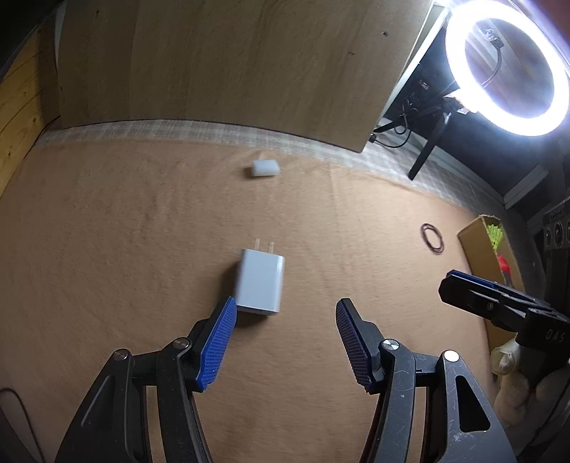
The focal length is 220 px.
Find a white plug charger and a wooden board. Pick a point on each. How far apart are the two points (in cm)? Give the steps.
White plug charger: pixel (261, 281), depth ≈ 16.2 cm
Wooden board: pixel (221, 64), depth ≈ 20.3 cm
Gap in the image plane ≈ 26.7 cm
Depth gap = 20.3 - 16.2 = 4.1 cm
Distance = √(gap in the image plane² + depth gap²) = √(26.7² + 4.1²) = 27.0 cm
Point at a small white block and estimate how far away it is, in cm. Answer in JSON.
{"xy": [265, 167], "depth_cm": 23.5}
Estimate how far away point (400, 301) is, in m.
0.218
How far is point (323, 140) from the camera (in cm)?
31.4
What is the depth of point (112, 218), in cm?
16.7
